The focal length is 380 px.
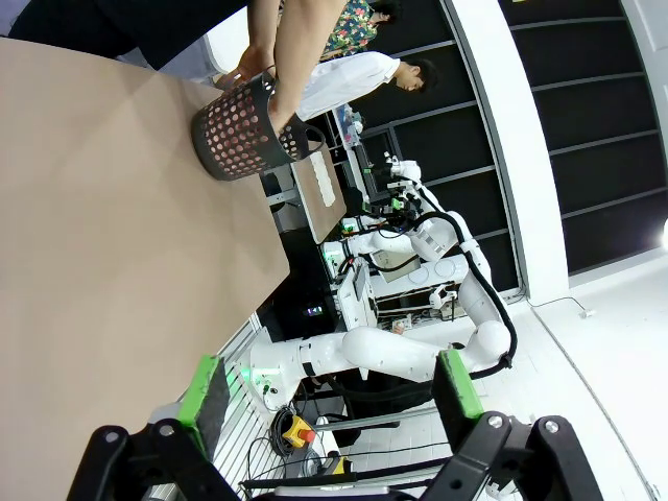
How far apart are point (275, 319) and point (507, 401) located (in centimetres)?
193.8

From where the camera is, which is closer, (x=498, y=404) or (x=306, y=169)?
(x=306, y=169)

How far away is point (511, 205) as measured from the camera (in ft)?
13.42

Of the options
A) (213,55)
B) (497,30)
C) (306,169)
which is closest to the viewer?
(213,55)

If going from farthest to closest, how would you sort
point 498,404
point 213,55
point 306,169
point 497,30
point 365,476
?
point 497,30
point 498,404
point 306,169
point 213,55
point 365,476

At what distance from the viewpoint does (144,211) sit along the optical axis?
1.903 ft

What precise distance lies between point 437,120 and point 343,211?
206.1 centimetres

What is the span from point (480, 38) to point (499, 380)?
11.614ft

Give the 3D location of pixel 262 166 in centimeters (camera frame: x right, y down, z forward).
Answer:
(-15.8, -20.1, 82.0)

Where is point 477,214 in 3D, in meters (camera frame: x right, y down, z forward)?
(1.750, -0.512, 4.354)

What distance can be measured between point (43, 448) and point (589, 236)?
16.587 feet

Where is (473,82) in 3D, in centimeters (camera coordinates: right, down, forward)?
(158.0, -196.1, 376.6)

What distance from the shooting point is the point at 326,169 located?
8.664 ft

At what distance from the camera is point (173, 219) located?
2.162ft

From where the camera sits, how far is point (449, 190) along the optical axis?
4.32 metres

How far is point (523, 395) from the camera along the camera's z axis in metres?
2.64

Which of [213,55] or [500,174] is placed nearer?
[213,55]

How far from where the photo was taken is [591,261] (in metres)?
4.00

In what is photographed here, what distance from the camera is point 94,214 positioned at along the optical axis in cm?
46.5

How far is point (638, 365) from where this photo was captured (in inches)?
89.23

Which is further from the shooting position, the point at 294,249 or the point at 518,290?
the point at 518,290

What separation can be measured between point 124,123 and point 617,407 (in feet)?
10.25

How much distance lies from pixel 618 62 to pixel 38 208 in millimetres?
5256
